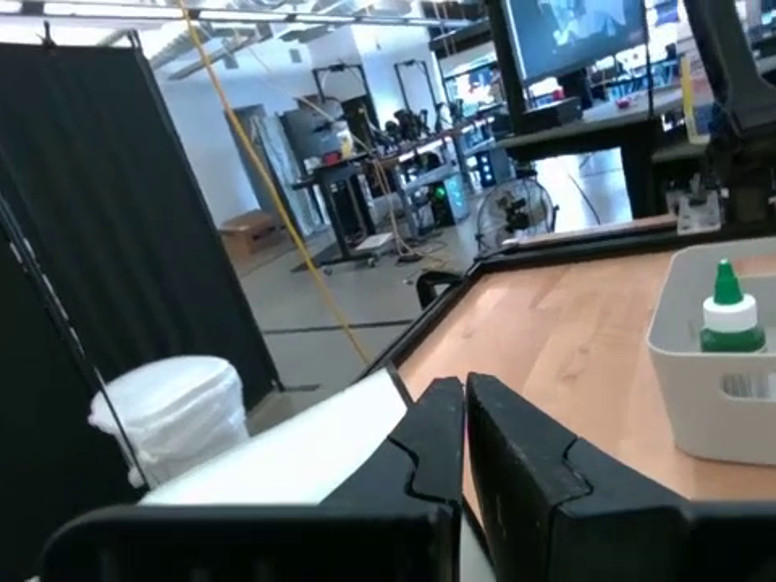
Q: Looking at the image, is the green-tipped bottle at column 731, row 333 situated on the gripper's left or right?
A: right
Q: What advance is still needed to bring the fingertips level with the green-tipped bottle at column 731, row 333? (in millimetres) Roughly is fine.
A: 184
